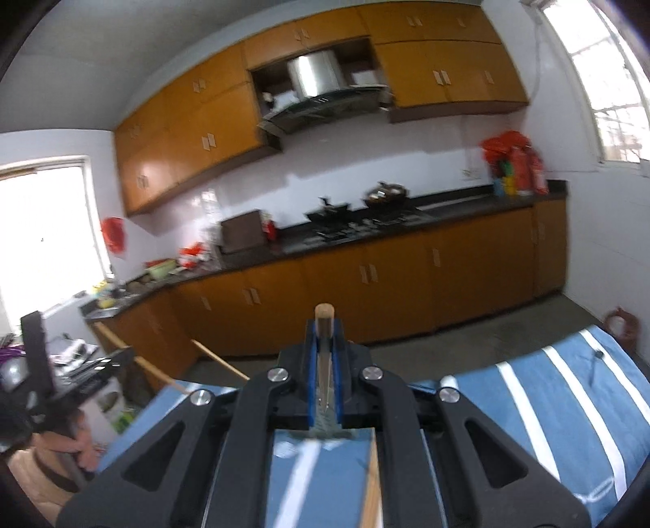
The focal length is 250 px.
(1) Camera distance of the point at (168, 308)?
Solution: Roughly 1664mm.
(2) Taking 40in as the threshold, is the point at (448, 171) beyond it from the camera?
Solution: Yes.
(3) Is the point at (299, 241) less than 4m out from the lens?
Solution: Yes.
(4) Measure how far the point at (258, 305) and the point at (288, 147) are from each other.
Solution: Roughly 1245mm.
